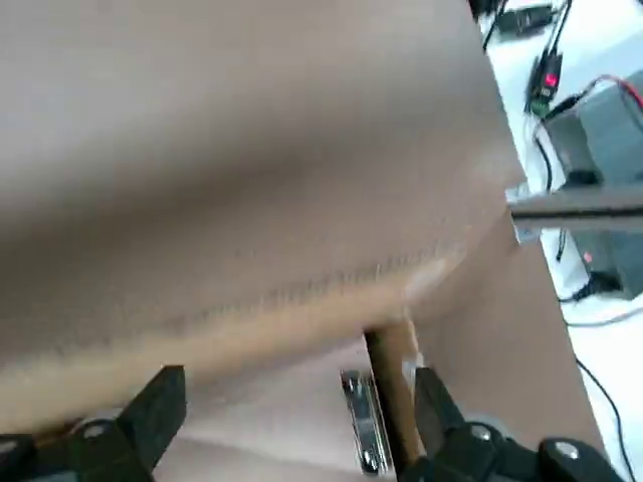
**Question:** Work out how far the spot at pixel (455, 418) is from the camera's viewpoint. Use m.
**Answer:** ~0.105 m

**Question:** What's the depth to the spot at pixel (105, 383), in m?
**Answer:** ~0.316 m

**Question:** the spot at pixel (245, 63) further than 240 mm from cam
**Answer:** Yes

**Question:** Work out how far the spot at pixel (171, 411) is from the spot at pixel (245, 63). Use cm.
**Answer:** ~42.0 cm

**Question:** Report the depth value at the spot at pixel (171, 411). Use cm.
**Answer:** ~12.9 cm

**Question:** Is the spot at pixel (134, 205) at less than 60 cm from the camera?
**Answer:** Yes

